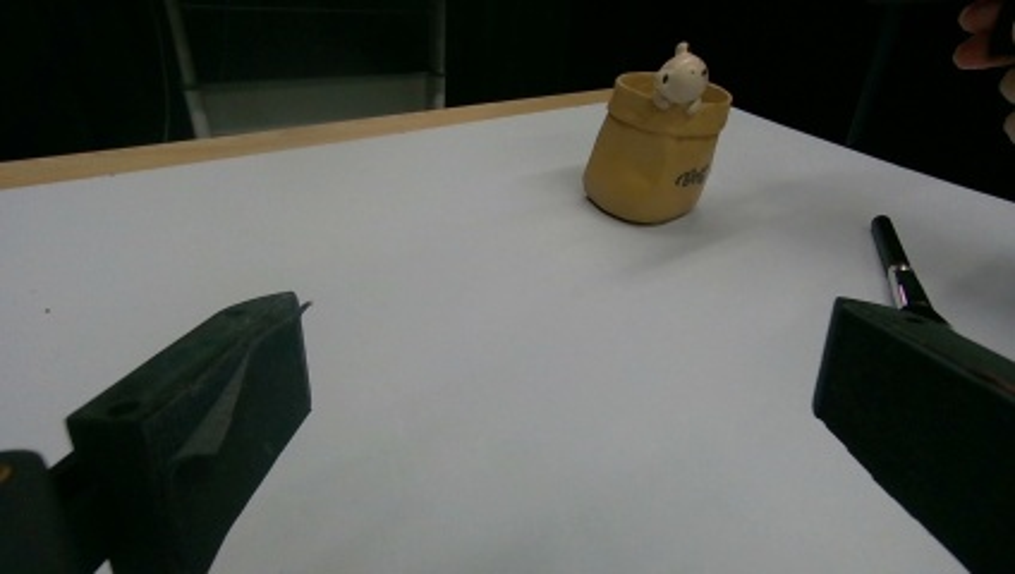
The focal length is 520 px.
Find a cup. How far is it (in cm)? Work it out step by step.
Position in the image: (657, 149)
Edges: (601, 129), (710, 167)
Size in pixels = √((710 − 601)² + (167 − 129)²) = 115 px
Real size ≈ 7.2 cm
Depth = focal length × real size / size in pixels = 520 × 7.2 / 115 = 32.6 cm
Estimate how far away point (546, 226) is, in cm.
32.5
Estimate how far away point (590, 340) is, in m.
0.24
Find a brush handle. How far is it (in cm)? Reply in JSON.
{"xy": [896, 271], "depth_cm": 30.1}
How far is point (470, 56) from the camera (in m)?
1.73
